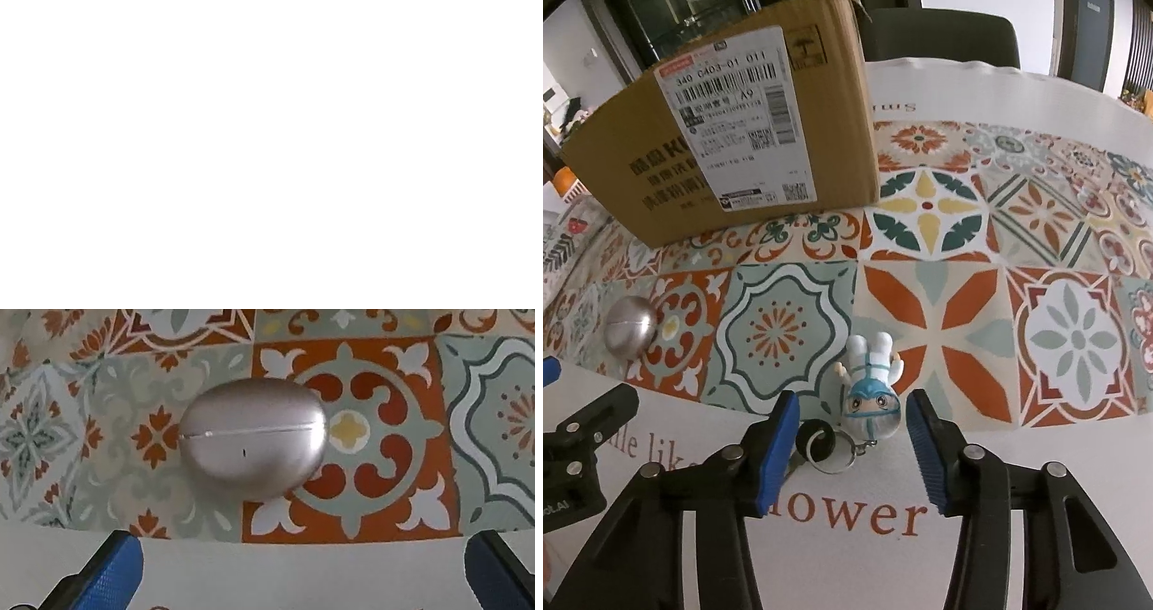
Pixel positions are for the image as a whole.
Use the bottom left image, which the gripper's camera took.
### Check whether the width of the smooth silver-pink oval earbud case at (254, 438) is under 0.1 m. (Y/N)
Y.

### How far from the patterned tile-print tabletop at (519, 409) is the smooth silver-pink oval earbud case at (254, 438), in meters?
0.128 m.

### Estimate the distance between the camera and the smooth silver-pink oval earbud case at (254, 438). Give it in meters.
0.153 m.

